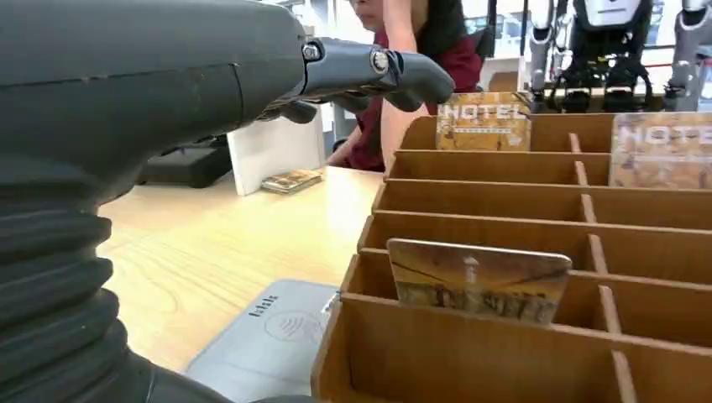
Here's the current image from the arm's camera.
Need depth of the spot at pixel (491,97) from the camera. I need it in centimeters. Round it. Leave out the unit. 23
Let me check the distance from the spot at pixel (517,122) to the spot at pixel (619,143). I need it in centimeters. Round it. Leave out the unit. 6
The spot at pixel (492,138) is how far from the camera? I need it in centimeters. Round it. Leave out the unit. 23
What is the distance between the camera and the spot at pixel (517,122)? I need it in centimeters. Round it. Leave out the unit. 23
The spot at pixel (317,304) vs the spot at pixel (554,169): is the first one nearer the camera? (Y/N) N
